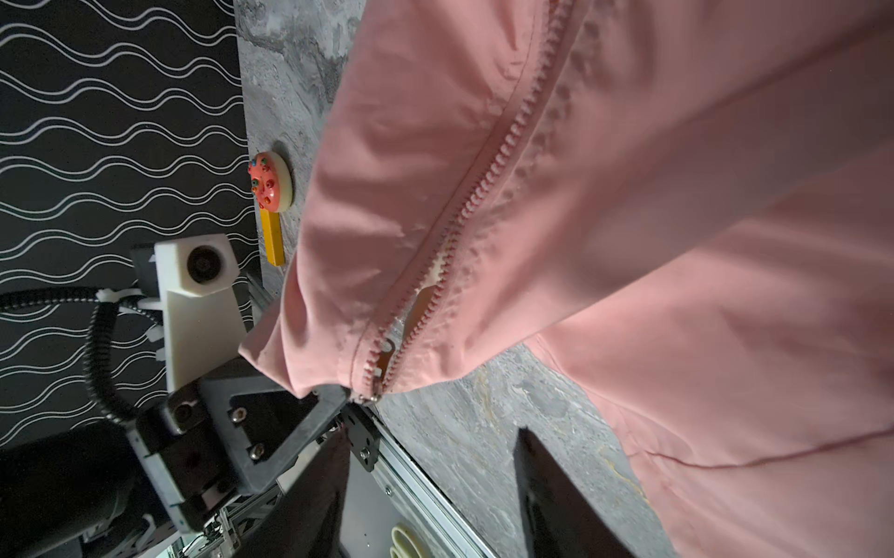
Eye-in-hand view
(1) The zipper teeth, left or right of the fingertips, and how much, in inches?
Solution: 0.7 inches to the right
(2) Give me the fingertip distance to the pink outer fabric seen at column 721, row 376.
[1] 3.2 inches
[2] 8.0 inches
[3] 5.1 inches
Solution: 3
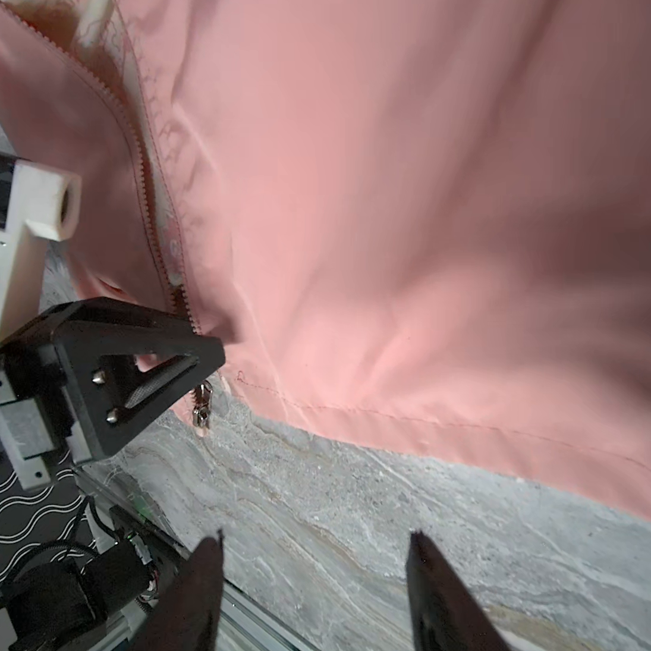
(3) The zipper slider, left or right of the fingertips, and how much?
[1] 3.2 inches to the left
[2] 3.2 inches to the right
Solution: 1
